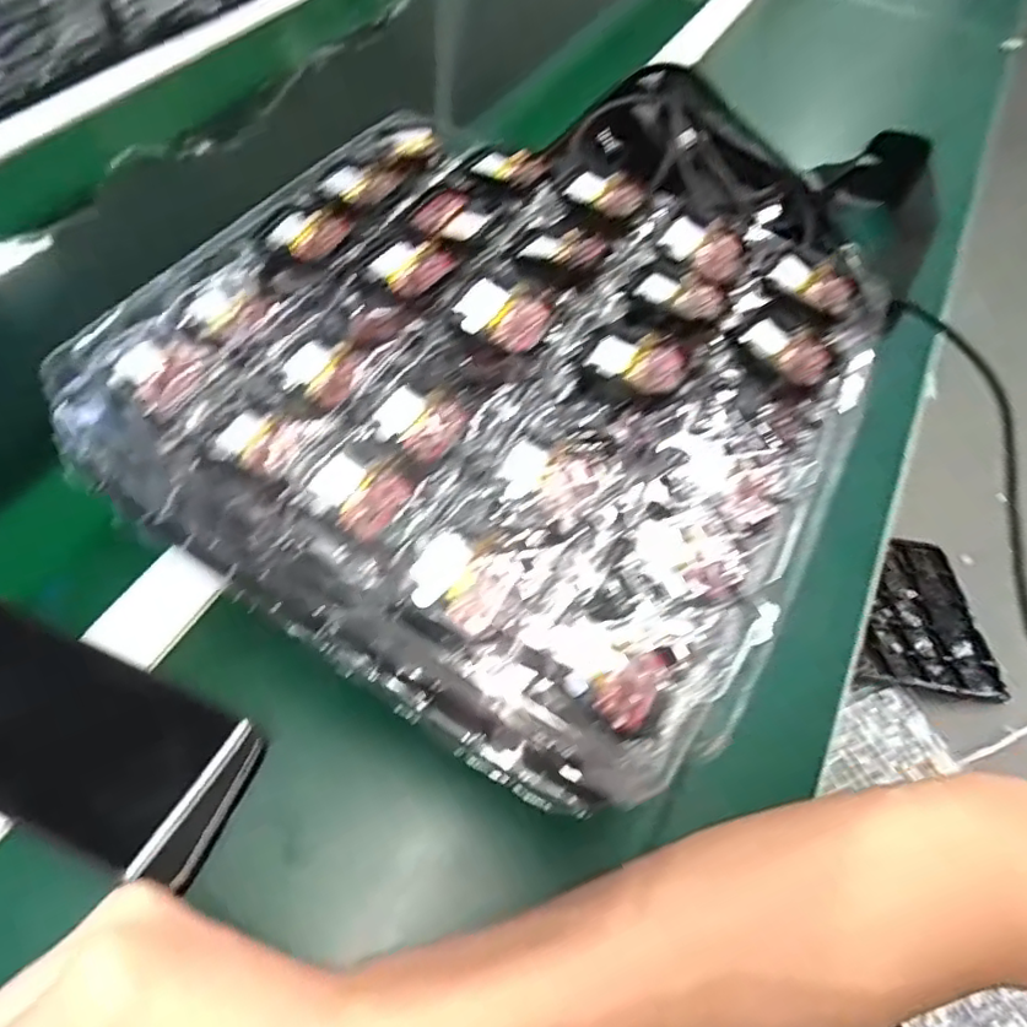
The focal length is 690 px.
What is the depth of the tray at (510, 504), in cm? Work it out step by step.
Endpoints: (42, 366), (766, 659)
True size ≈ 35.1 cm
Size in pixels = sqrt((766 - 42)^2 + (659 - 366)^2) = 781 px
Distance from the camera = focal length * true size / size in pixels = 690 * 35.1 / 781 = 31.0 cm
